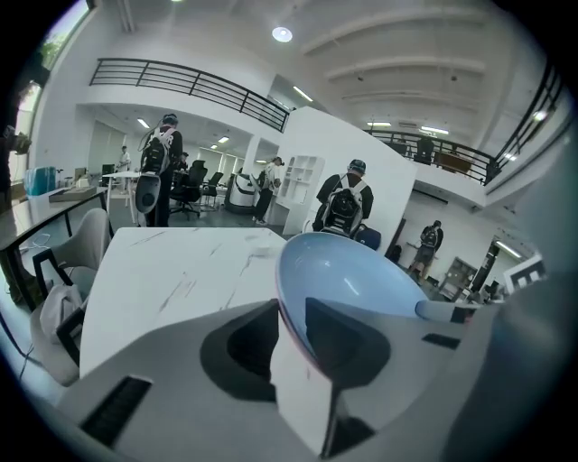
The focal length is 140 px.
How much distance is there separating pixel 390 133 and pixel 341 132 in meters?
1.97

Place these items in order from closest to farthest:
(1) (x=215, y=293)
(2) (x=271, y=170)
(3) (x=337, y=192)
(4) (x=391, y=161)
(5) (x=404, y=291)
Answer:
(5) (x=404, y=291), (1) (x=215, y=293), (3) (x=337, y=192), (4) (x=391, y=161), (2) (x=271, y=170)

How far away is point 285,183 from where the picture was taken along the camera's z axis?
3.49 meters

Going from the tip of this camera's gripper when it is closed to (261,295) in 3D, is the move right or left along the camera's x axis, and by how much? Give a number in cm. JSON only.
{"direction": "left", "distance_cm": 7.3}

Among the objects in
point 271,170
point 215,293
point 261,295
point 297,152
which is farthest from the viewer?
point 297,152

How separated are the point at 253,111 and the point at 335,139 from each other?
2.64m

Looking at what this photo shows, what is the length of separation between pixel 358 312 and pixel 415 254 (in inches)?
191.57

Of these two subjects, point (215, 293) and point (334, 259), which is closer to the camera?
point (334, 259)

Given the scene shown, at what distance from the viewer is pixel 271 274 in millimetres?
394

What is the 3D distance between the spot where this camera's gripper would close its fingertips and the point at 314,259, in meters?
0.06

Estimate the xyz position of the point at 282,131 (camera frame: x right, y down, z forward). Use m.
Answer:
(-0.224, -3.483, 3.964)

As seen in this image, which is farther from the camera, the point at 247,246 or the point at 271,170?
the point at 271,170

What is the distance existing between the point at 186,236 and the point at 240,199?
3228mm

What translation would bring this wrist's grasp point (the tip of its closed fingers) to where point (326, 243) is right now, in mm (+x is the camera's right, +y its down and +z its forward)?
(43, -41, 72)

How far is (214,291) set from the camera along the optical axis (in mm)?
266

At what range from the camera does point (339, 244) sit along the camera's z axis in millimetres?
187

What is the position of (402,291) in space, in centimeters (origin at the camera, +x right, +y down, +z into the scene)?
(15.2, 7.6, 14.4)

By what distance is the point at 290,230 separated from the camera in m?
3.05

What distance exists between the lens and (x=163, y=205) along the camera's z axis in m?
1.31

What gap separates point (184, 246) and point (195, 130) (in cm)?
559.5

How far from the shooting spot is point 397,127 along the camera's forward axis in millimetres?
4236

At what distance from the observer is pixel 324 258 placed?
173 mm

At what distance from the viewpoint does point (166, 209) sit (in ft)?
4.53

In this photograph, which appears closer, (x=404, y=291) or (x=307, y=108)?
(x=404, y=291)

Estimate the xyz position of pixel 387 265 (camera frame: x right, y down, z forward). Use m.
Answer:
(0.140, 0.045, 0.167)

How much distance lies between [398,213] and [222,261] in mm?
2506

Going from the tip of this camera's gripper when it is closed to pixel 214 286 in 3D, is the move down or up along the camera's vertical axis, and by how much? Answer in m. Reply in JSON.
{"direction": "down", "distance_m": 0.066}
